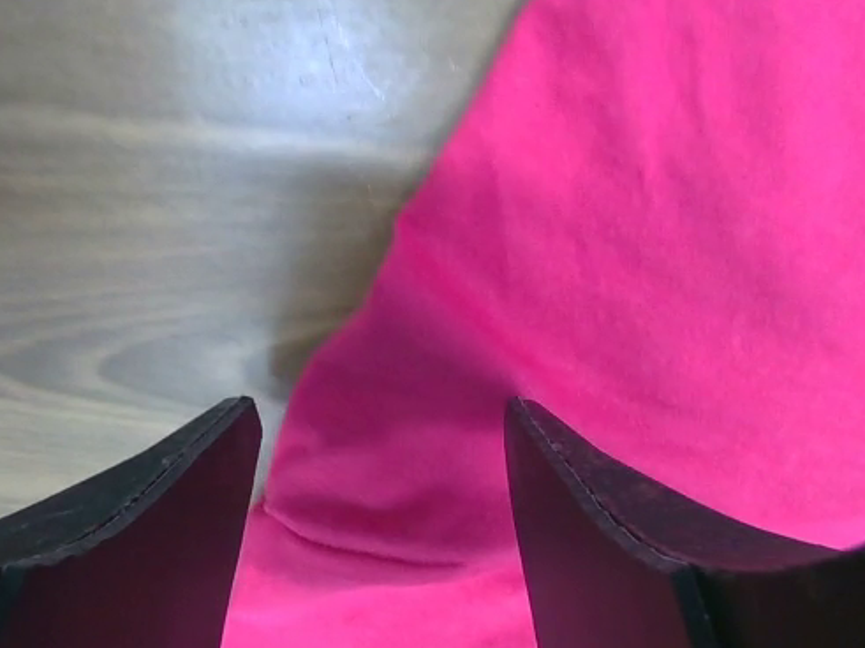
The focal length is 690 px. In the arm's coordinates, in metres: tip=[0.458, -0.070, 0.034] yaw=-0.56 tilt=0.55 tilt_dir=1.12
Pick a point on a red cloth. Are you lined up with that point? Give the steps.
Red cloth: pixel (680, 233)
Going straight down, the gripper lands at: (383, 393)
Gap right in the image: about 0.062 m
Gap up in the image: about 0.037 m
Image right, in the arm's axes = (cos(yaw), sin(yaw)) = (cos(-0.56), sin(-0.56)) = (0.847, -0.531)
Image up, in the arm's axes = (-sin(yaw), cos(yaw)) = (0.531, 0.847)
Move = gap right * image right + gap up * image up = 0.062 * (0.847, -0.531) + 0.037 * (0.531, 0.847) = (0.072, -0.002) m
Target = tip + move = (0.458, -0.070) + (0.072, -0.002) = (0.530, -0.072) m
Distance to move = sqrt(0.072^2 + (-0.002)^2) = 0.072 m
Lined up (within 0.02 m)? 0.072 >= 0.02, so no
